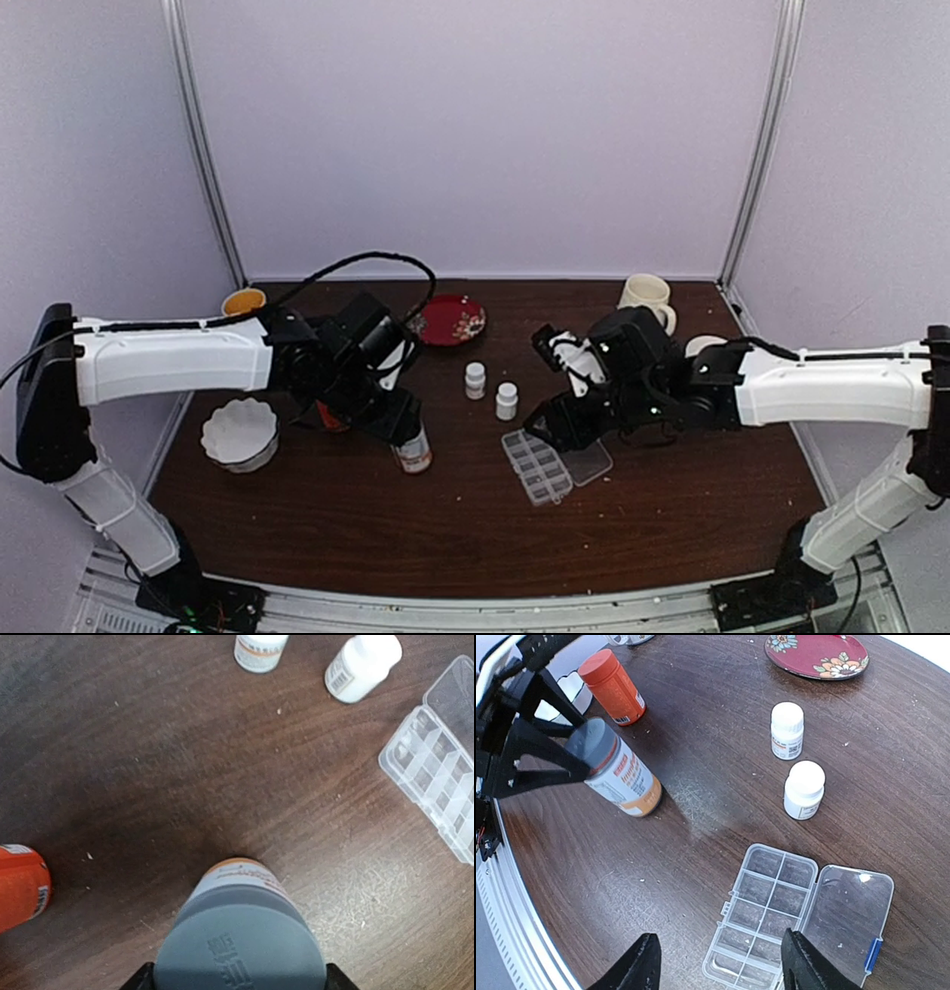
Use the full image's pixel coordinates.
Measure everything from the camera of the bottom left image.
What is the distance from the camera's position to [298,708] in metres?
0.198

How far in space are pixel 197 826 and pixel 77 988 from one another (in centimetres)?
15.2

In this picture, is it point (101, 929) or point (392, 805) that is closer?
point (101, 929)

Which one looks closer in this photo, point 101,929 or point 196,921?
point 196,921

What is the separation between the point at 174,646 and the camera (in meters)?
0.195

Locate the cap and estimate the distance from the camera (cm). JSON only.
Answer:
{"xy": [242, 957], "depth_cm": 7.5}

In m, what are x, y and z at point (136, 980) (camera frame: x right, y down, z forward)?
(-0.030, 0.050, 0.075)

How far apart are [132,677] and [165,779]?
8.1 centimetres

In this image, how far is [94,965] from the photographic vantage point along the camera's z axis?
0.568 ft

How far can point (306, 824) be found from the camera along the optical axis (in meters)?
0.192

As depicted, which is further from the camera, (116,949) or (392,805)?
(392,805)

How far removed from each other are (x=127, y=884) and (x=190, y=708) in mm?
124

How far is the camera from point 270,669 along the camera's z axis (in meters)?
0.195

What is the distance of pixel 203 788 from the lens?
18.9 centimetres

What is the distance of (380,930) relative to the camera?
191 mm

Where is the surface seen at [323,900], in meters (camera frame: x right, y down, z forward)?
(0.059, 0.059, 0.189)

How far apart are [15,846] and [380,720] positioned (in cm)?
27.5

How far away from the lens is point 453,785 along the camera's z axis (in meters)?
0.194
